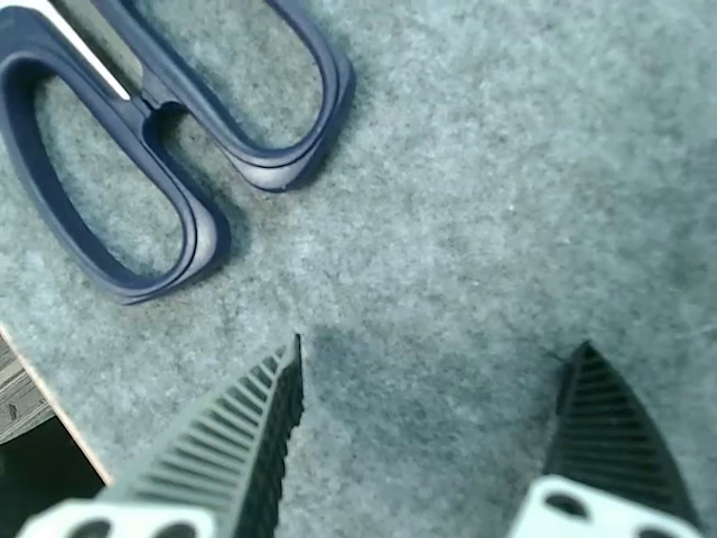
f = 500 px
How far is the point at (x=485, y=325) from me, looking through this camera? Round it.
Around 11cm
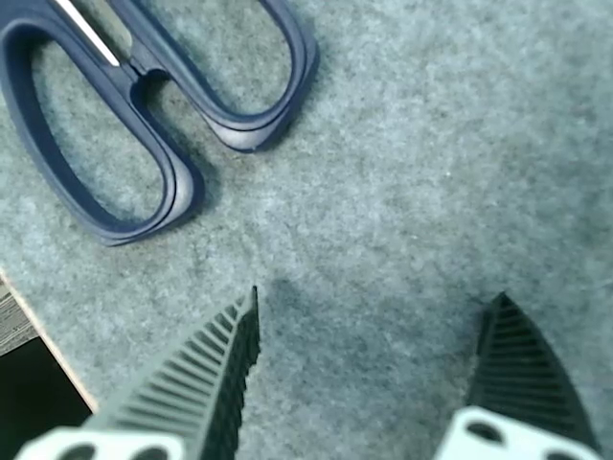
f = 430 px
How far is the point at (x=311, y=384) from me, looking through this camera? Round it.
Around 12cm
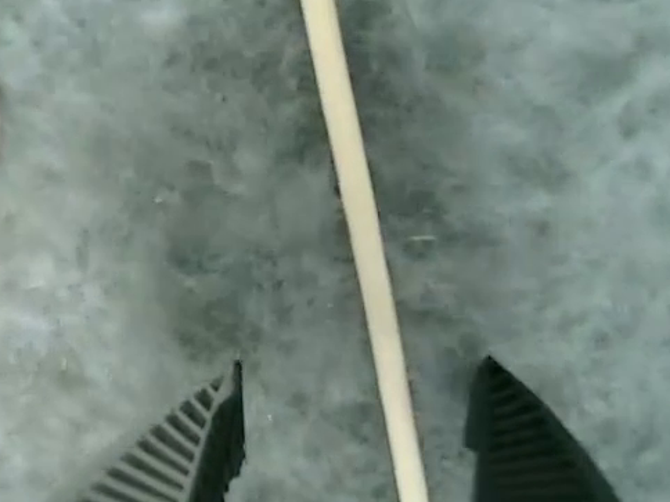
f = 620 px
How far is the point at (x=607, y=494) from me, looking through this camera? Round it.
Around 9cm
